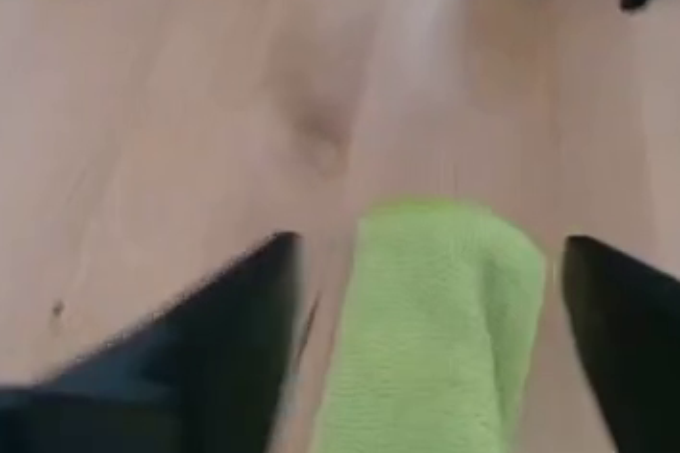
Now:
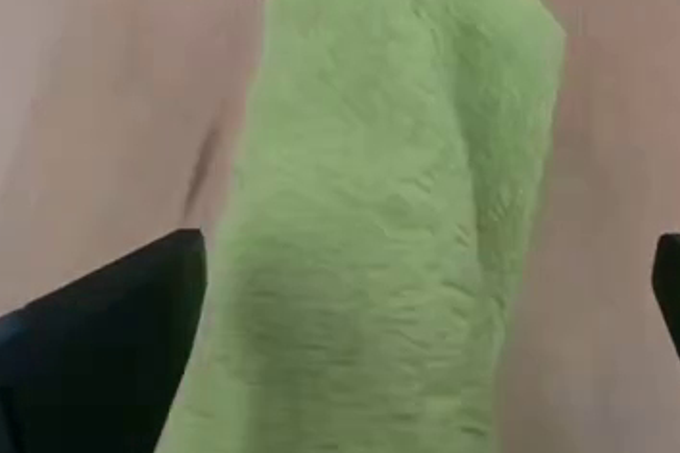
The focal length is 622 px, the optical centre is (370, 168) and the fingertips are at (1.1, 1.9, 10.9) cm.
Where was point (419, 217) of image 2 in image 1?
[466, 385]
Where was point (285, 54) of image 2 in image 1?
[383, 271]
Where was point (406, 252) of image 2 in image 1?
[458, 405]
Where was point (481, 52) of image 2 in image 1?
[497, 277]
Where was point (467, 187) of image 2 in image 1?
[491, 365]
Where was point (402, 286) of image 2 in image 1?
[455, 425]
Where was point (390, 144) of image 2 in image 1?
[447, 338]
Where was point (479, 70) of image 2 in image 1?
[502, 292]
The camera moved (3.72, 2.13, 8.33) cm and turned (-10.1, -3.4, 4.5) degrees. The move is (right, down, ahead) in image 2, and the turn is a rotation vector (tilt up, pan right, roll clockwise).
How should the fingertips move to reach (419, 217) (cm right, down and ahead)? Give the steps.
Match in image 1: (466, 385)
Lens distortion: small
Corrected for the turn = (466, 385) rotated by (10.1, 3.4, -4.5) degrees = (511, 261)
Parallax in x = 511 - 419 = 92 px
Pixels from centre = 511 - 370 = 141 px
Depth = (focal length * move right - pixels from centre * move ahead) / parallax = (622 * 3.72 - 141 * 8.33) / 92 = (2313.84 - 1174.53) / 92 = 1139.31 / 92 = 12.4 cm
Right of the camera = (x - centre x) * depth / focal length = (419 - 370) * 12.4 / 622 = 1.0 cm
Down from the camera = (y - centre y) * depth / focal length = (217 - 168) * 12.4 / 622 = 1.0 cm
Offset = (right, down, depth) - fingertips = (1.0, 1.0, 12.4) - (1.1, 1.9, 10.9) = (-0.1, -0.9, 1.5) cm
Between the fingers? no
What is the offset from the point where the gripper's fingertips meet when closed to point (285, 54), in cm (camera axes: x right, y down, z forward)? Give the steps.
Match in image 1: (383, 271)
Lens distortion: small
Corrected for the turn = (383, 271) rotated by (10.1, 3.4, -4.5) degrees = (423, 158)
Parallax in x = 423 - 285 = 138 px
Pixels from centre = 423 - 370 = 53 px
Depth = (focal length * move right - pixels from centre * move ahead) / parallax = (622 * 3.72 - 53 * 8.33) / 138 = (2313.84 - 441.49) / 138 = 1872.35 / 138 = 13.6 cm
Right of the camera = (x - centre x) * depth / focal length = (285 - 370) * 13.6 / 622 = -1.9 cm
Down from the camera = (y - centre y) * depth / focal length = (54 - 168) * 13.6 / 622 = -2.5 cm
Offset = (right, down, depth) - fingertips = (-1.9, -2.5, 13.6) - (1.1, 1.9, 10.9) = (-3.0, -4.4, 2.7) cm
Between the fingers? no
